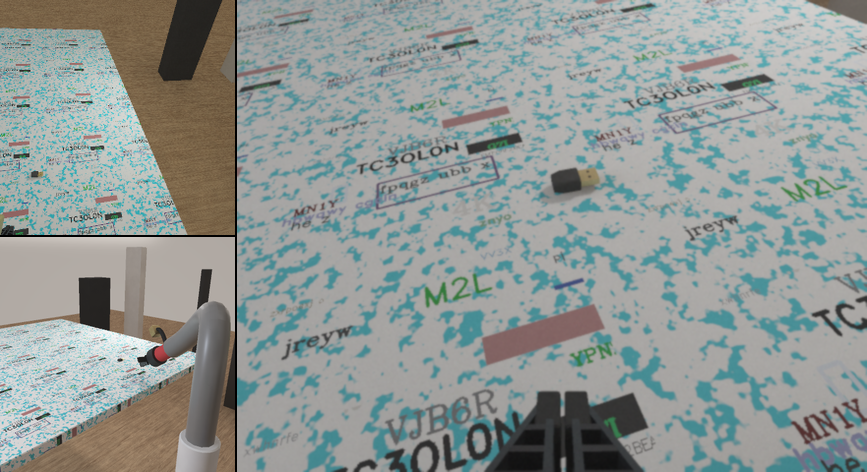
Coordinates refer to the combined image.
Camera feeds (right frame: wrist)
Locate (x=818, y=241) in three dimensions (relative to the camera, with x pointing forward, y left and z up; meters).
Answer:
(0.207, -0.138, -0.003)

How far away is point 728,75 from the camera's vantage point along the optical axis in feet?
1.102

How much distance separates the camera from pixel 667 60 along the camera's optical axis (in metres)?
0.367

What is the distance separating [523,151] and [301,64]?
0.332m

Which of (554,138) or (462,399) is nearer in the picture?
(462,399)

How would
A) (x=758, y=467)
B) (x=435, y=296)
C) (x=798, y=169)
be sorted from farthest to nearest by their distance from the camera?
(x=798, y=169)
(x=435, y=296)
(x=758, y=467)

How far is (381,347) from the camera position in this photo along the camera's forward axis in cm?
18.8

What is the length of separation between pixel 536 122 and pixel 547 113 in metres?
0.016

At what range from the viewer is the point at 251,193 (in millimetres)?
285

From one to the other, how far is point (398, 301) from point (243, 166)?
211 mm

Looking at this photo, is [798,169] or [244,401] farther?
[798,169]

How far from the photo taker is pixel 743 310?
0.602ft

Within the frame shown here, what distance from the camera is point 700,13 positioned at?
0.440 meters

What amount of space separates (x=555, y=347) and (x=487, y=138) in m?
0.184

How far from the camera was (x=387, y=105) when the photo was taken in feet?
1.181

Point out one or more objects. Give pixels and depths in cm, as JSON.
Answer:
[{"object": "USB stick", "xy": [574, 179], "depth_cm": 24.6}]

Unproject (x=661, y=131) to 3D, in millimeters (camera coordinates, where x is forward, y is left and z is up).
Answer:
(289, -79, 76)

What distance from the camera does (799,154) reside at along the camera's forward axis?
25.6cm
